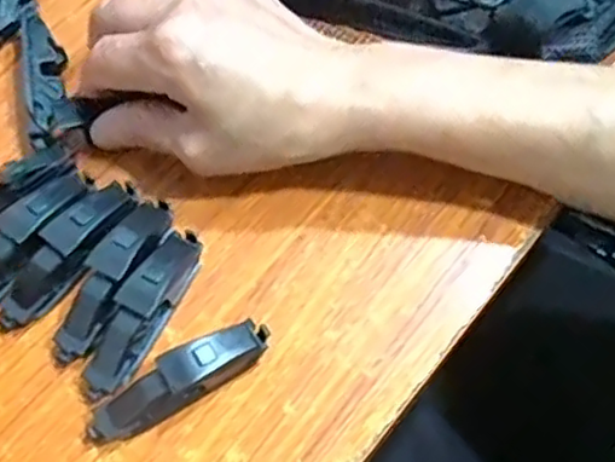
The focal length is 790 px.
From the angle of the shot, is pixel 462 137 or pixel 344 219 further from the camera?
pixel 344 219

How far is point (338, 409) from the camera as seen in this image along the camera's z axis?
334 millimetres

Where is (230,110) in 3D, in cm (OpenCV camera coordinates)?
(-3.2, -5.0, 32.9)

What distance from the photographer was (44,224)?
34.6cm

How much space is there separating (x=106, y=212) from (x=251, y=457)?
126 mm

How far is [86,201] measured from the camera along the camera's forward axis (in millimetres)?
357

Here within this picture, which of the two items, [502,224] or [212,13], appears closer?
[212,13]

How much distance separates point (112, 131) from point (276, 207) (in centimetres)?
8.3

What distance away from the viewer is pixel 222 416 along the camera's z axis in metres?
0.333

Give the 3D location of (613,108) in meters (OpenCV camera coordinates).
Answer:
(0.127, -0.051, 0.325)

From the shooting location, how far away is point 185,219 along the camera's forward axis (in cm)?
36.9

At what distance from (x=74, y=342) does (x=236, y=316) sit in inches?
2.72

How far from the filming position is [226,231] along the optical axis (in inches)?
14.52

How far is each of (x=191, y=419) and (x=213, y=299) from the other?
0.174 ft

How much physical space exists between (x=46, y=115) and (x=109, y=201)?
58 mm

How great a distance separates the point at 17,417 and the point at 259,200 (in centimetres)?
14.1

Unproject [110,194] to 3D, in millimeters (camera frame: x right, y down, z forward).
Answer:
(-90, -17, 364)

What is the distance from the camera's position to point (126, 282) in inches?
13.16

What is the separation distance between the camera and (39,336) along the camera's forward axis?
0.350 meters

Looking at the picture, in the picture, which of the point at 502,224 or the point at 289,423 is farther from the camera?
the point at 502,224

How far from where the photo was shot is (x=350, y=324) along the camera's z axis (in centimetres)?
35.0
